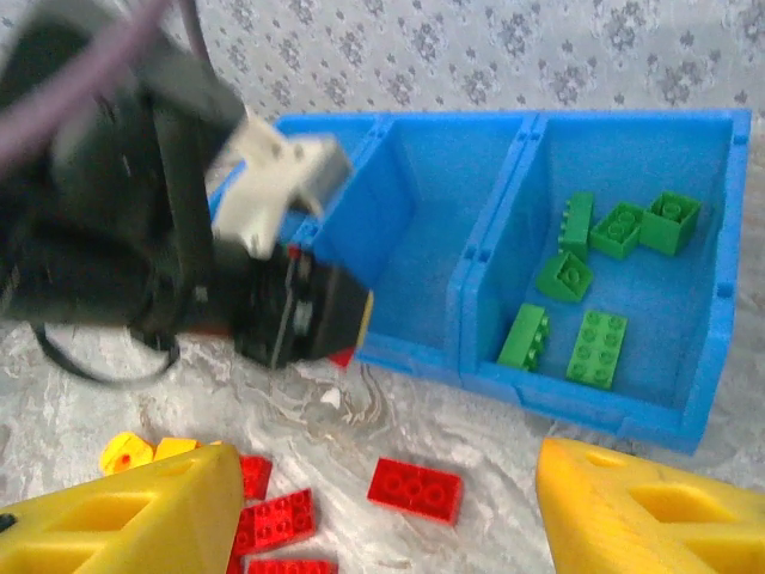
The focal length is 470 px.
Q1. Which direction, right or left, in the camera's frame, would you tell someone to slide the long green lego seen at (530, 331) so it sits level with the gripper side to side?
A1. left

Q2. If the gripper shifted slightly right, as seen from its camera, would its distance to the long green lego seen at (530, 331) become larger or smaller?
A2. smaller

